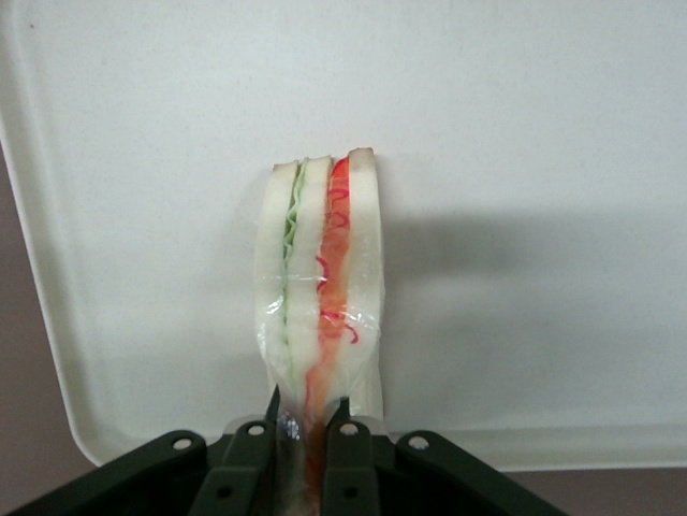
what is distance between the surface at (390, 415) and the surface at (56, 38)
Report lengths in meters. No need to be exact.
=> About 0.25 meters, straight-line.
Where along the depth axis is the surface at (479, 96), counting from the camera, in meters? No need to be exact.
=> About 0.19 meters.
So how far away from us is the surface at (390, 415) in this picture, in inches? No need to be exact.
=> Around 9 inches.
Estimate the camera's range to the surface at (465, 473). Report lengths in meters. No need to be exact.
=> About 0.10 meters.
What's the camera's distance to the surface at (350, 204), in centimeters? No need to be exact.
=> About 17 centimeters.
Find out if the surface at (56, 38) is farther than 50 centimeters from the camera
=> No
